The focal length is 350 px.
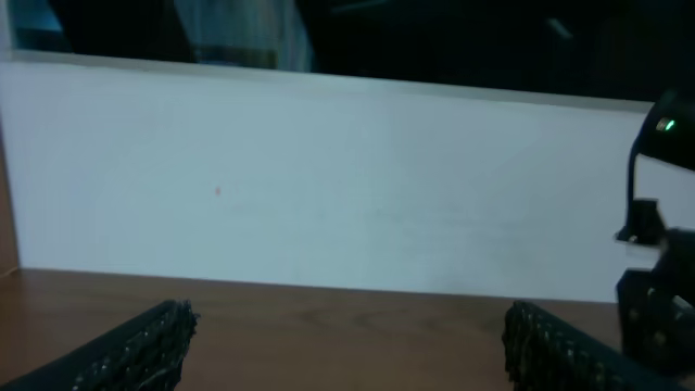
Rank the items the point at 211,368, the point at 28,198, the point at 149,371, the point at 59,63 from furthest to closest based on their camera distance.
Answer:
the point at 28,198 > the point at 59,63 > the point at 211,368 > the point at 149,371

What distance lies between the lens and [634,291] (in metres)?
0.250

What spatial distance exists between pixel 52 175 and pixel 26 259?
16.9 cm

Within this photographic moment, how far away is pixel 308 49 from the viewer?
0.620m

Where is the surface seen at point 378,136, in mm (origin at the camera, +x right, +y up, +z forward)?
(48, 101, 598)

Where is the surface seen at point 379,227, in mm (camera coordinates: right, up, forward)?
(53, -56, 632)

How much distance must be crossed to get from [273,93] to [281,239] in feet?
0.825

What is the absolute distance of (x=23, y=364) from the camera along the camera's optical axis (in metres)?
0.410

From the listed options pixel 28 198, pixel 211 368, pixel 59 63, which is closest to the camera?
pixel 211 368

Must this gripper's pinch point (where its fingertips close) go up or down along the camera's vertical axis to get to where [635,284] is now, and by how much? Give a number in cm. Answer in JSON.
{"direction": "down", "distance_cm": 3.0}

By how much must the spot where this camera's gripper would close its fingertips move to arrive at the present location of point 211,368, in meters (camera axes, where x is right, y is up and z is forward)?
(-0.168, -0.176, 0.330)

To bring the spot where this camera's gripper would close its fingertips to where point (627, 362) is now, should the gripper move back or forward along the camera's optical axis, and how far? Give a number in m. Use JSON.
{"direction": "back", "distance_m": 0.033}

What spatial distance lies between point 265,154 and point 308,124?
91 mm

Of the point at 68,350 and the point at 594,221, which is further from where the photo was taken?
the point at 594,221

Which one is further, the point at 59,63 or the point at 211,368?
the point at 59,63

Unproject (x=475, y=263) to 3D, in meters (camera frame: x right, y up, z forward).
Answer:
(0.232, -0.125, 0.653)

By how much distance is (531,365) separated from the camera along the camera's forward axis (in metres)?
0.084

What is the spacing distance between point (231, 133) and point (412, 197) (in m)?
0.328

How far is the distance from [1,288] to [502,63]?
3.056 feet

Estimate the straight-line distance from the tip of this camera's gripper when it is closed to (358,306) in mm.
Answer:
521

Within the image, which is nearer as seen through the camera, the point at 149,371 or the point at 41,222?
the point at 149,371

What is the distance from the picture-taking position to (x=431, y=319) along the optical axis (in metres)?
0.573

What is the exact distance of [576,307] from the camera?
2.135 feet

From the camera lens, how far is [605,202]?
2.089 feet

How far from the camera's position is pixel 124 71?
1.875 ft

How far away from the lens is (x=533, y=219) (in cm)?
63.9

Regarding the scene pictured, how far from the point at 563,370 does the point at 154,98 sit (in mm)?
660
